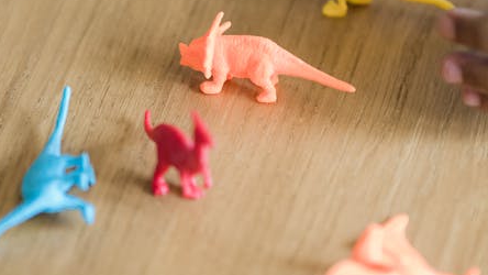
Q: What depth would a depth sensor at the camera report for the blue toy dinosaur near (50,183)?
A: 473 mm.
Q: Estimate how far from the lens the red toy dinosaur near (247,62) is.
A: 508 mm.
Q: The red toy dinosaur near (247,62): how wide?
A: 18 mm.
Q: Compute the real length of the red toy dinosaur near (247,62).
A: 48 mm.
